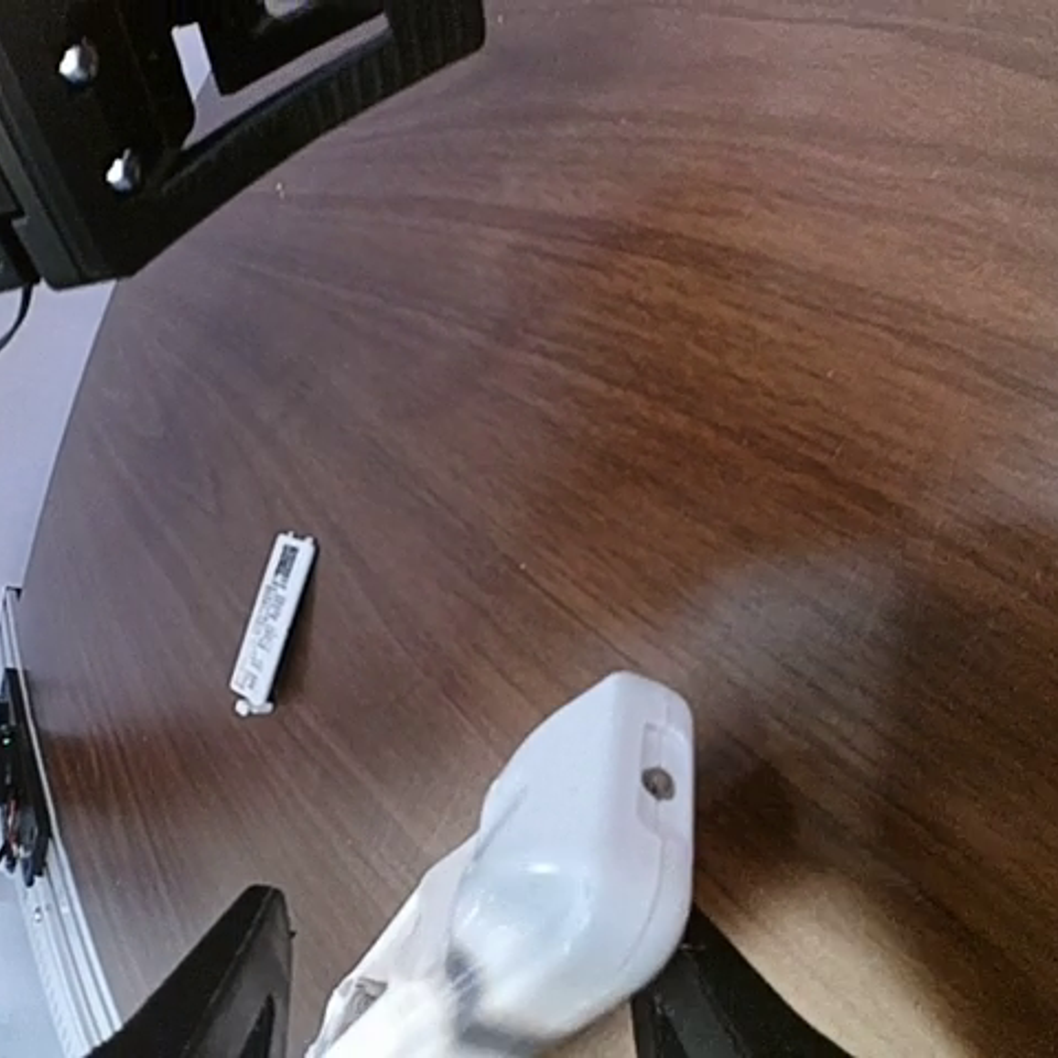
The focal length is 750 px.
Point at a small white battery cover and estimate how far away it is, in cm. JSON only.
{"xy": [272, 624], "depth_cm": 24.0}
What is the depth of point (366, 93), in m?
0.108
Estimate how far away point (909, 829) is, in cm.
9.8
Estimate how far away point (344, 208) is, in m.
0.272
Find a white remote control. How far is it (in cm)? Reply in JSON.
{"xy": [580, 871], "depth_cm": 7.1}
